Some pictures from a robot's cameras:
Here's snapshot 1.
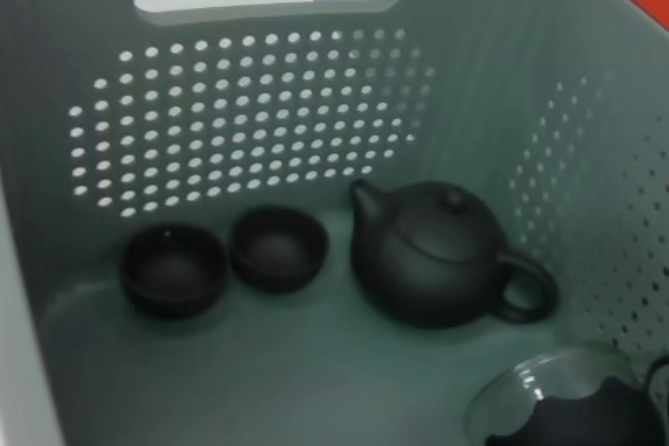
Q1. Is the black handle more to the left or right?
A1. Right.

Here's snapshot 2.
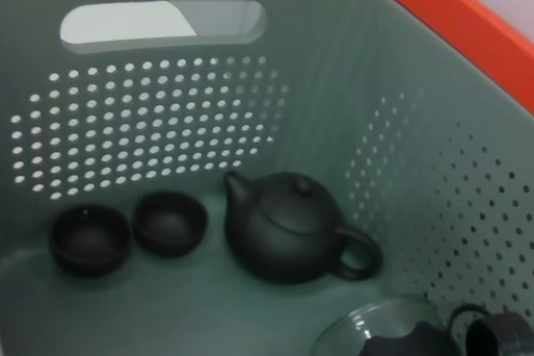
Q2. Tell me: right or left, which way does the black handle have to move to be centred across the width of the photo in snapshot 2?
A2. Left.

